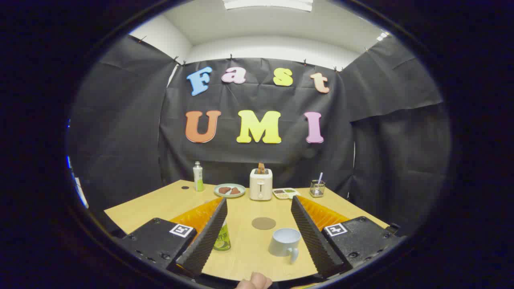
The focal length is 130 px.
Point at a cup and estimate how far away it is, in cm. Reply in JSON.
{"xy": [285, 242], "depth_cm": 21.9}
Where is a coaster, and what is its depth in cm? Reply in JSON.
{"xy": [263, 223], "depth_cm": 41.9}
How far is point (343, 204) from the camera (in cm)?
49.8
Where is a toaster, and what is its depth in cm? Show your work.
Location: (261, 184)
Endpoints: (249, 182), (272, 182)
Size in pixels = 272 - 249 = 23 px
True size ≈ 12.0 cm
Depth = focal length * true size / size in pixels = 130 * 12.0 / 23 = 67.8 cm
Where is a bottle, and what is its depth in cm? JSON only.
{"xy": [222, 239], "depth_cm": 21.2}
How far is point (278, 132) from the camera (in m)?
1.010
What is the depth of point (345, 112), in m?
1.031
